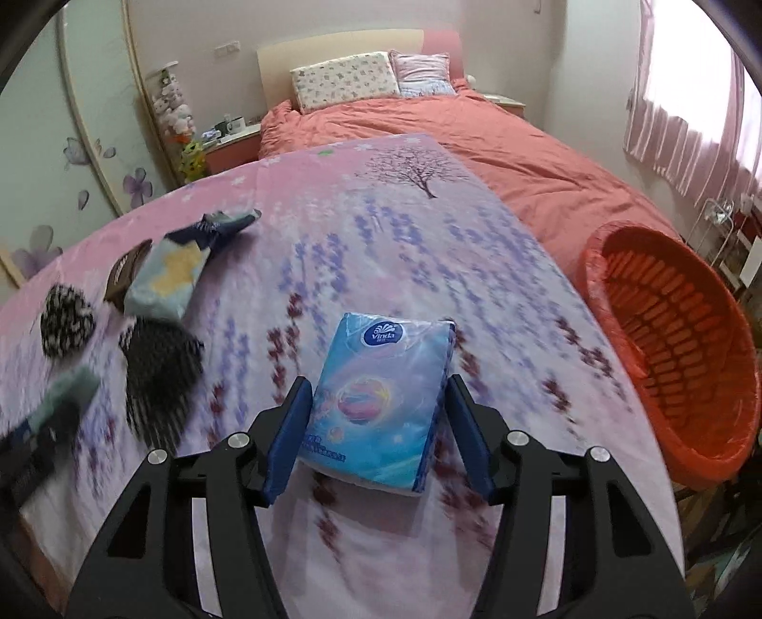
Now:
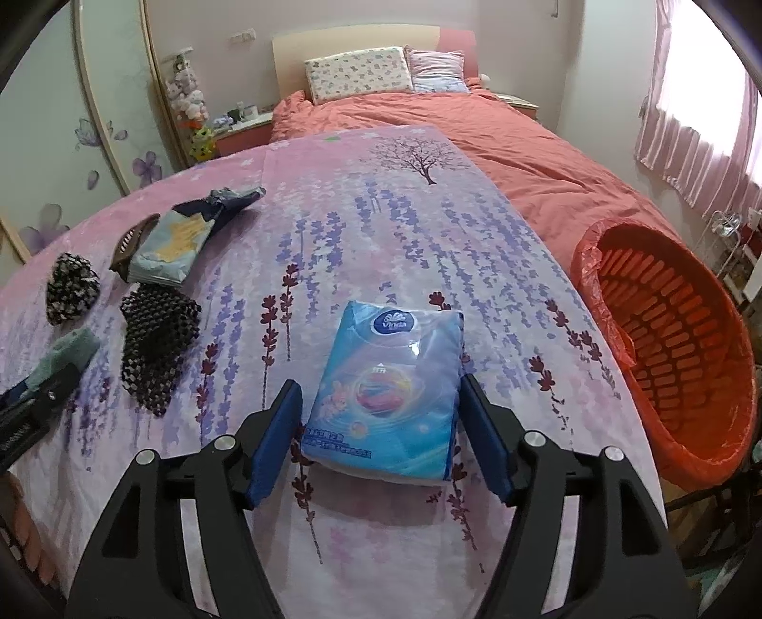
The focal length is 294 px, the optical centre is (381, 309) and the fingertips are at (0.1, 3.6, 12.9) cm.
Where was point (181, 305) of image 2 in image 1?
[182, 342]
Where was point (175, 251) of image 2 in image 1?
[171, 284]
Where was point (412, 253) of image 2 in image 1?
[420, 276]
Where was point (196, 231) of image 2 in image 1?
[192, 262]
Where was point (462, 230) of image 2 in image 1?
[468, 248]
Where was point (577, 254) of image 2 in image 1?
[582, 264]
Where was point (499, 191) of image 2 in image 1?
[501, 201]
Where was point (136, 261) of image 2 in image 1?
[131, 295]
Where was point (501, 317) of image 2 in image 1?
[514, 340]
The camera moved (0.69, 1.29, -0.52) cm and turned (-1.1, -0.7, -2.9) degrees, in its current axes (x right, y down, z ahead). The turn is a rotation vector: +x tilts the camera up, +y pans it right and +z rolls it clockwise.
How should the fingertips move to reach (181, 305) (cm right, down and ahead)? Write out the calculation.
Match in image 1: (182, 342)
Lens distortion: too large to triangulate
Depth by eye ≈ 14.1 cm
Right of the camera ≈ -11.5 cm
Down from the camera ≈ -0.3 cm
Offset = (right, down, depth) − fingertips = (-11.5, -0.3, 14.1) − (0.1, 3.6, 12.9) = (-11.6, -3.9, 1.2) cm
Would closing now pinch that exact spot? no
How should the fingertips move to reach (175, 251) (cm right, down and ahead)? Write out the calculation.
Match in image 1: (171, 284)
Lens distortion: too large to triangulate
Depth by eye ≈ 15.5 cm
Right of the camera ≈ -13.5 cm
Down from the camera ≈ -3.8 cm
Offset = (right, down, depth) − fingertips = (-13.5, -3.8, 15.5) − (0.1, 3.6, 12.9) = (-13.6, -7.4, 2.6) cm
Would closing now pinch that exact spot? no
